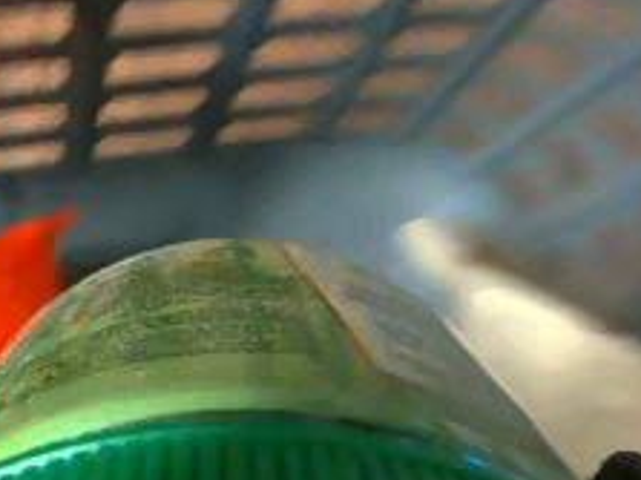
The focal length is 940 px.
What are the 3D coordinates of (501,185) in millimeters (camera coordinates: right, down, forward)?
(54, -17, 289)

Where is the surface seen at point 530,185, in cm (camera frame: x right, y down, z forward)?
(6.1, -1.6, 28.1)

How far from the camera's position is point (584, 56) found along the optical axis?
23.8 centimetres

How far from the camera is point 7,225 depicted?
0.250m

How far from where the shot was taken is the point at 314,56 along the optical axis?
0.765ft

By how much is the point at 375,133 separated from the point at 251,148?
0.130 feet

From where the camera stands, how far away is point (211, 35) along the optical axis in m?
0.211

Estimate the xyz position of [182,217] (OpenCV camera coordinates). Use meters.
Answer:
(-0.041, -0.007, 0.274)

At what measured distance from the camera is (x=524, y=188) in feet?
0.928

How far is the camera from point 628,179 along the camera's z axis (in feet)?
0.824

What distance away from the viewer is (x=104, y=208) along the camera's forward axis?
0.265 meters

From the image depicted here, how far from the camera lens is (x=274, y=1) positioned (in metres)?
0.203

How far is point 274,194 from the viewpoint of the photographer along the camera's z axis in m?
0.284
